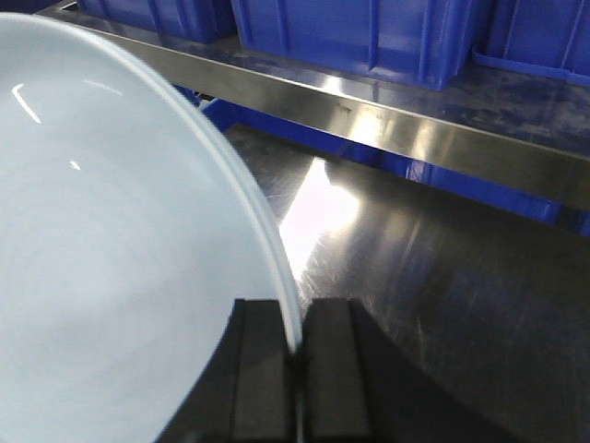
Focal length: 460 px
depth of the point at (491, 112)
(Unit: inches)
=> 19.8 inches
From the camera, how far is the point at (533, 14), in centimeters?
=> 53.8 centimeters
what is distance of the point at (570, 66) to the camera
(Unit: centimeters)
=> 54.9 centimeters
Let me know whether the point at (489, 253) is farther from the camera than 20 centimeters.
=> Yes
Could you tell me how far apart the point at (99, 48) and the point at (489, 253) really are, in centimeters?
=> 45.4 centimeters
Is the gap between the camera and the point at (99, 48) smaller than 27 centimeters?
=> Yes
